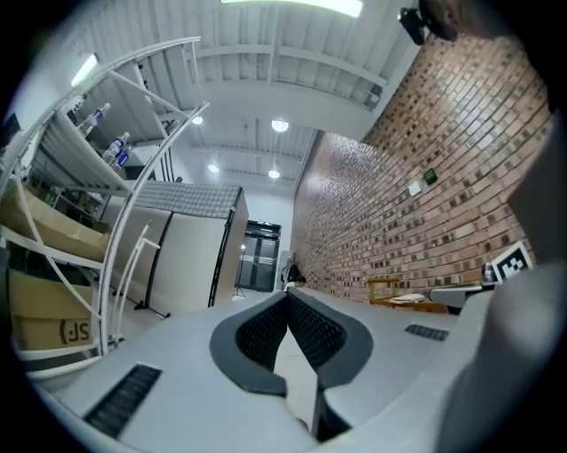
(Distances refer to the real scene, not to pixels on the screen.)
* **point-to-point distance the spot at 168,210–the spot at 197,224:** 57cm
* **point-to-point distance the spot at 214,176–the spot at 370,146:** 745cm
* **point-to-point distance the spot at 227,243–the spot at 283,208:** 536cm
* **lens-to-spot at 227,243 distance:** 149cm
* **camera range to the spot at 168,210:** 151cm
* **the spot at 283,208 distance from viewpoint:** 670cm
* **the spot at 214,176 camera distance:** 667cm
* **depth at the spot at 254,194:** 673cm
